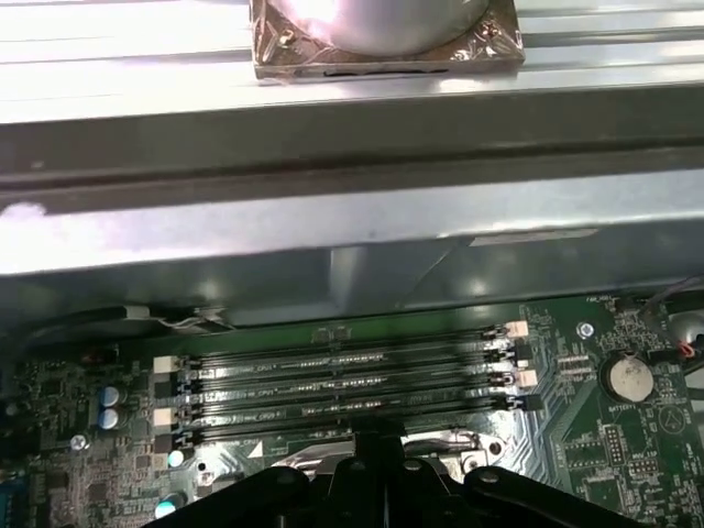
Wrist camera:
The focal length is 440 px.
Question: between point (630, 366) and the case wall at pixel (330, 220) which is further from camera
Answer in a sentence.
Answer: Point (630, 366) is more distant.

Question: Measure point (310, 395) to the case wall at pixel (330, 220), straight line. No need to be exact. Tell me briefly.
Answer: Best guess: 15 centimetres.

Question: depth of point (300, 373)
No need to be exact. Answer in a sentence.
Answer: It's 19 centimetres away.

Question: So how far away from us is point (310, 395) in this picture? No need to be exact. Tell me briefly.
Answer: Roughly 19 centimetres.

